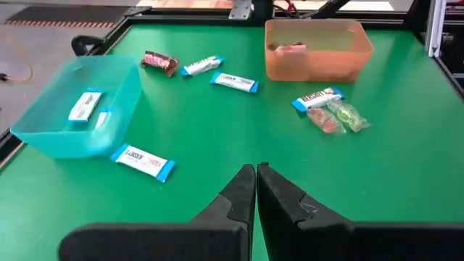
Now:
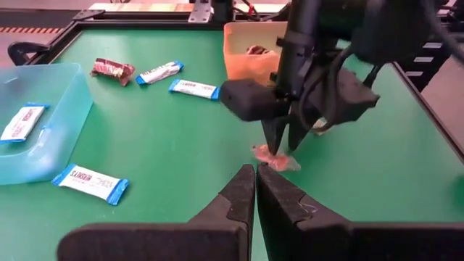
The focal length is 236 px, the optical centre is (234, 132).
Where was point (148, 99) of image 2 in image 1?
[191, 90]
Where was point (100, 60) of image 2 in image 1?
[149, 53]
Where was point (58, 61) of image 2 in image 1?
[111, 52]
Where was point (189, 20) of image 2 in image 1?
[230, 17]
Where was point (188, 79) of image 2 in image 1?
[228, 73]
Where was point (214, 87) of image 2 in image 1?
[252, 81]
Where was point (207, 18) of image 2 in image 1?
[247, 15]
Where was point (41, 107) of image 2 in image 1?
[99, 93]
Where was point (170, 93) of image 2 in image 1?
[211, 85]
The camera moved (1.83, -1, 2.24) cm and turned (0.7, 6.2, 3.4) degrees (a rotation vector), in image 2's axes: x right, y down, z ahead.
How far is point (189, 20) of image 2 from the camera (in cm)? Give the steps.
In image 1: (230, 17)
Lens distortion: small
Without the rotation = (230, 17) rotated by (-0.7, -6.2, -3.4) degrees = (198, 21)
Shift in x = 198 - 189 = 9 px, too small to triangulate
Estimated depth ~ 57.8 cm
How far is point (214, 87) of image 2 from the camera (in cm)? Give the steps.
In image 1: (252, 81)
Lens distortion: small
Without the rotation = (252, 81) rotated by (-0.7, -6.2, -3.4) degrees = (223, 84)
Shift in x = 223 - 214 = 9 px, too small to triangulate
Estimated depth ~ 41.9 cm
